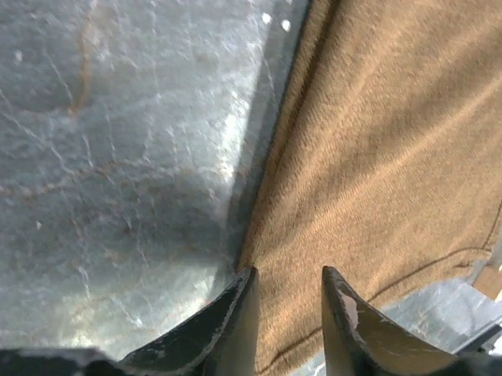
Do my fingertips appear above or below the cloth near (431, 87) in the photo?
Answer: below
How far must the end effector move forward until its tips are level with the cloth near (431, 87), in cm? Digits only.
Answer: 7.3
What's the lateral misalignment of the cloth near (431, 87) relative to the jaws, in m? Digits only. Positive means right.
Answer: 0.061
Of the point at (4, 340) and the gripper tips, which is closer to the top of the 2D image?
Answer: the gripper tips
